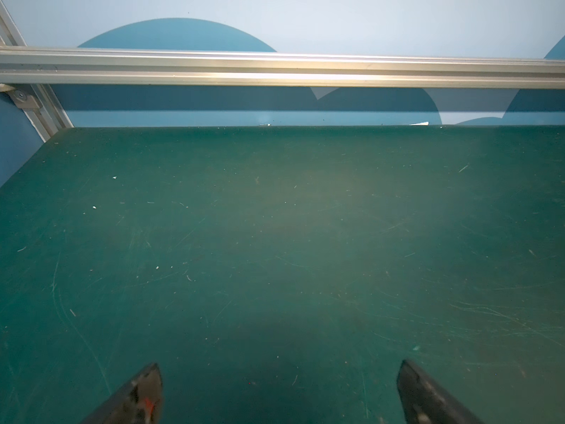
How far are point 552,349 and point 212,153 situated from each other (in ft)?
1.159

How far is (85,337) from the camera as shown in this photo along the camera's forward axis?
0.516 ft

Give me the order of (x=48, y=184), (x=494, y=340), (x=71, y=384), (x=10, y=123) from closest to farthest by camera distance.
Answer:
1. (x=71, y=384)
2. (x=494, y=340)
3. (x=48, y=184)
4. (x=10, y=123)

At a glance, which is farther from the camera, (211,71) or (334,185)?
(211,71)

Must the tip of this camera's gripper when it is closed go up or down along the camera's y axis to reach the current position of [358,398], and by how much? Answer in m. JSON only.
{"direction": "down", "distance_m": 0.052}

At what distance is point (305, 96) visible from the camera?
372 millimetres

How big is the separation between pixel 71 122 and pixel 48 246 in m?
0.264

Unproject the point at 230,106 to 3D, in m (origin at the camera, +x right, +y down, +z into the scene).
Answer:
(-0.081, -0.152, 0.372)

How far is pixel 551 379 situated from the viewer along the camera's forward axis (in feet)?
0.496

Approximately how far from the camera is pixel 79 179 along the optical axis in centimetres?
26.6

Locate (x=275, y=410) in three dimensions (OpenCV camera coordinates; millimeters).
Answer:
(-4, 109, 135)

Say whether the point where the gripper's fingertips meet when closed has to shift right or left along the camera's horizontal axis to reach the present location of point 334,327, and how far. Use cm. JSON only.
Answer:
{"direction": "right", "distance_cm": 3.8}

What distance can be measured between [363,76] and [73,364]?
412 mm

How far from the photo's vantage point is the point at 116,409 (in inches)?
2.56

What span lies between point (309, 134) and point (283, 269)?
21.3 centimetres

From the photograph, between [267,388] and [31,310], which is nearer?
[267,388]

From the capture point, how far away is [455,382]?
148 mm

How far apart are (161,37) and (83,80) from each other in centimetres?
11.3

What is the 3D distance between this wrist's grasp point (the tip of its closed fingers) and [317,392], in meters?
0.073

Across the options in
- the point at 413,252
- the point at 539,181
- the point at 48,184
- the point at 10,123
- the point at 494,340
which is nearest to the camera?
the point at 494,340

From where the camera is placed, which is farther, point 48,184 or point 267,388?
point 48,184

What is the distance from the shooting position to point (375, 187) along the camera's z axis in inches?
10.69

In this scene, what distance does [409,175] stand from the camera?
28.8 cm

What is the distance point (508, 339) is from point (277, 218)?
197mm

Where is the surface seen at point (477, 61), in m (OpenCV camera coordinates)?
(0.274, -0.197, 0.342)

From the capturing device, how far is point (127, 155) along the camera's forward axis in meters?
0.299

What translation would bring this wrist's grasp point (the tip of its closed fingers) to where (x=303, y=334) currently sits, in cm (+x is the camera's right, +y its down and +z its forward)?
(1.5, 2.7, 7.1)
